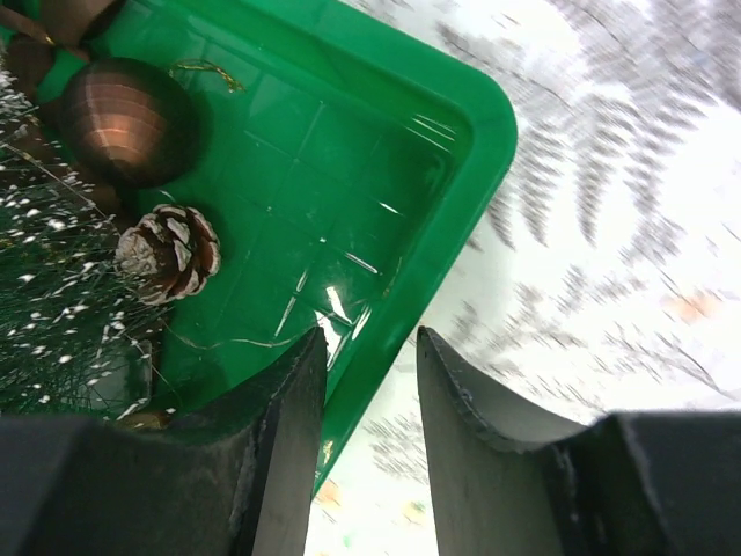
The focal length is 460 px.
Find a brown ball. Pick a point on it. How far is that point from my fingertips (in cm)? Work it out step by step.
Where the fingertips would meet: pixel (369, 342), depth ≈ 14.9 cm
Brown ball: pixel (130, 124), depth ≈ 16.9 cm
Forward = object depth - fingertip depth = 16.9 - 14.9 = 2.0 cm
Right of the fingertips ≈ -9.0 cm
Down from the fingertips ≈ -7.9 cm
Total distance = sqrt(forward^2 + right^2 + down^2) = sqrt(2.0^2 + (-9.0)^2 + (-7.9)^2) = 12.1 cm
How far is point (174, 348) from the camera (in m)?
0.21
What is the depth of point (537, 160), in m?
0.17
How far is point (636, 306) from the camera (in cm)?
17.3
